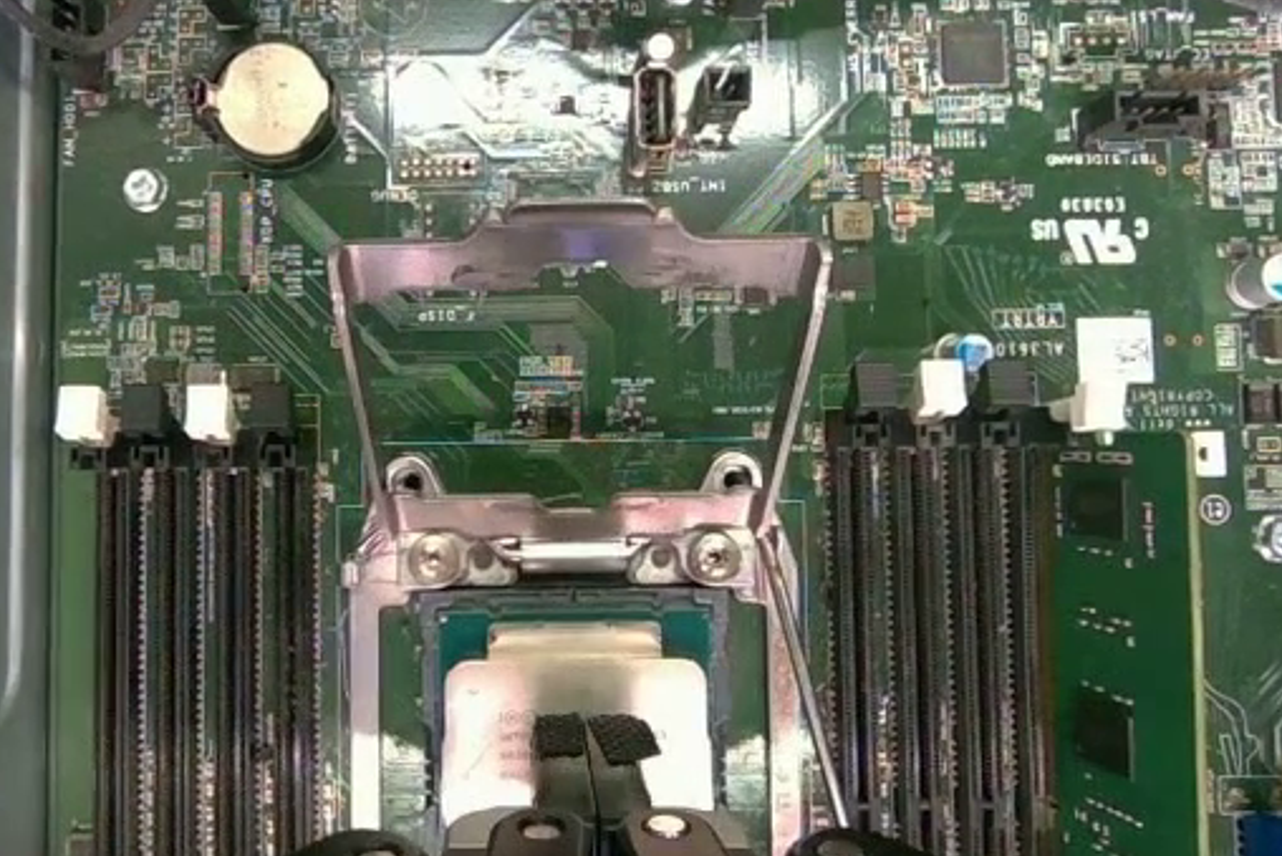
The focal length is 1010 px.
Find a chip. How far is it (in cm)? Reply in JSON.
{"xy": [970, 44], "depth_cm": 17.5}
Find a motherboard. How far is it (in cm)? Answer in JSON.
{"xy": [987, 225], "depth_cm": 17.4}
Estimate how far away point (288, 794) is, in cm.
16.8
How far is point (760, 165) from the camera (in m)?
0.175
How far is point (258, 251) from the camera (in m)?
0.176
